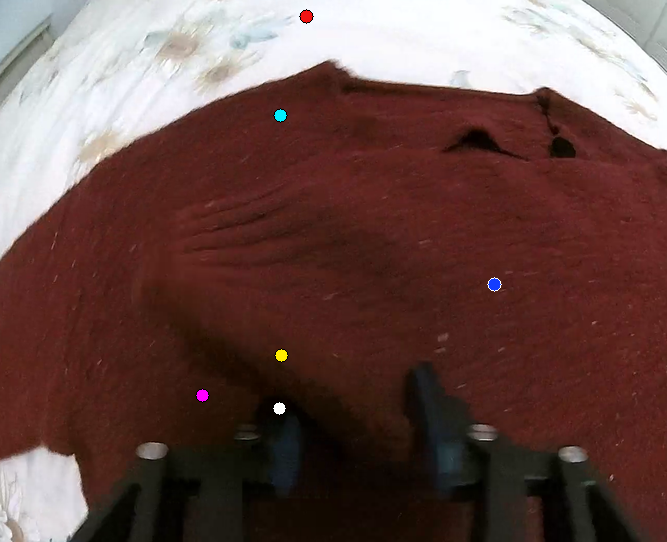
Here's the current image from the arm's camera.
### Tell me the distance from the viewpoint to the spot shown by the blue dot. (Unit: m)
About 0.113 metres

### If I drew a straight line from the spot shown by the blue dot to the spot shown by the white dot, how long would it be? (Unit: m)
About 0.090 metres

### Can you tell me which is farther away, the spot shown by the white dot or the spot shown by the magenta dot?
The spot shown by the magenta dot

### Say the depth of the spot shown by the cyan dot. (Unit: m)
About 0.182 metres

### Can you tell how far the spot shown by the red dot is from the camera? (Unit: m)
About 0.285 metres

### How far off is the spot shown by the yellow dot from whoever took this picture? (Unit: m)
About 0.100 metres

